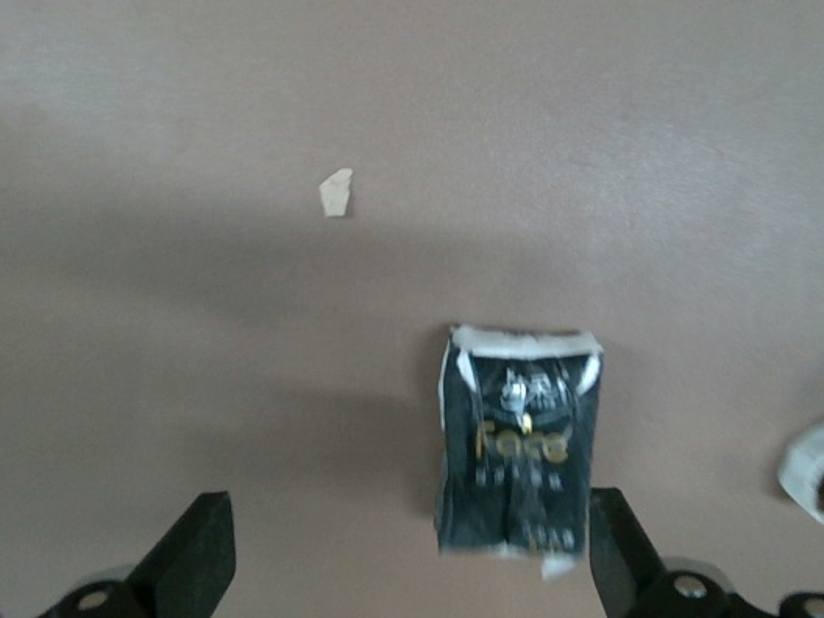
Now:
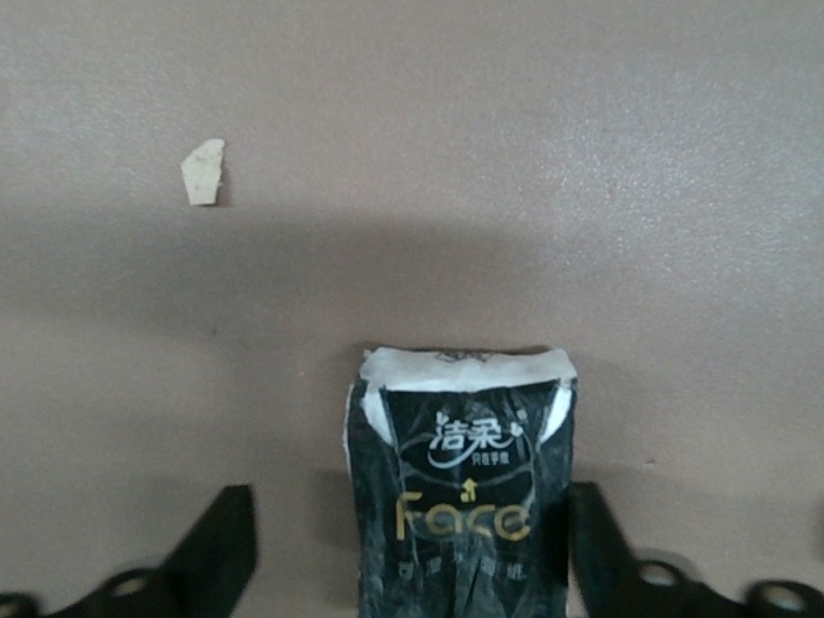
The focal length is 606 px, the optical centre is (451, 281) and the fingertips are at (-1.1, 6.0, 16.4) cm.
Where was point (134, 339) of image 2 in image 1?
[277, 312]
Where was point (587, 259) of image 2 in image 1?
[611, 270]
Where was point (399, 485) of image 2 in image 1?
[479, 419]
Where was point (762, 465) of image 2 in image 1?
[728, 424]
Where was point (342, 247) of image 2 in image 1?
[435, 252]
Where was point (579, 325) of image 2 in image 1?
[603, 317]
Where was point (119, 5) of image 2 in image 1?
[277, 67]
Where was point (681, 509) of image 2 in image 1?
[669, 455]
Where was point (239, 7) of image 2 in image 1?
[367, 73]
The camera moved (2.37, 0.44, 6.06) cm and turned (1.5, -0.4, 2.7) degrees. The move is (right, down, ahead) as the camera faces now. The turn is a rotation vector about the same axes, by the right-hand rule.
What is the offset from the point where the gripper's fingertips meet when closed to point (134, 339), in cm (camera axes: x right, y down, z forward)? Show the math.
In image 1: (277, 312)
Lens distortion: small
With the camera's turn undone = (277, 312) rotated by (-1.5, 0.4, -2.7) degrees = (283, 336)
Parallax in x = 283 - 134 = 149 px
Pixels from centre = 283 - 451 = -168 px
Depth = (focal length × move right - pixels from centre × move ahead) / parallax = (606 × 2.37 - (-168) × 6.06) / 149 = (1436.22 - (-1018.08)) / 149 = 2454.3 / 149 = 16.5 cm
Right of the camera = (x - centre x) × depth / focal length = (134 - 451) × 16.5 / 606 = -8.6 cm
Down from the camera = (y - centre y) × depth / focal length = (339 - 281) × 16.5 / 606 = 1.6 cm
From the fingertips = (right, down, depth) - fingertips = (-8.6, 1.6, 16.5) - (-1.1, 6.0, 16.4) = (-7.5, -4.4, 0.1) cm
Is that point where the fingertips would close? no
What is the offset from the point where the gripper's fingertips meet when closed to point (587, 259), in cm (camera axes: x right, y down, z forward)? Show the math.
In image 1: (611, 270)
Lens distortion: small
With the camera's turn undone = (611, 270) rotated by (-1.5, 0.4, -2.7) degrees = (615, 278)
Parallax in x = 615 - 587 = 28 px
Pixels from centre = 615 - 451 = 164 px
Depth = (focal length × move right - pixels from centre × move ahead) / parallax = (606 × 2.37 - 164 × 6.06) / 28 = (1436.22 - 993.84) / 28 = 442.38 / 28 = 15.8 cm
Right of the camera = (x - centre x) × depth / focal length = (587 - 451) × 15.8 / 606 = 3.5 cm
Down from the camera = (y - centre y) × depth / focal length = (259 - 281) × 15.8 / 606 = -0.6 cm
From the fingertips = (right, down, depth) - fingertips = (3.5, -0.6, 15.8) - (-1.1, 6.0, 16.4) = (4.6, -6.6, -0.6) cm
Is that point where the fingertips would close? no
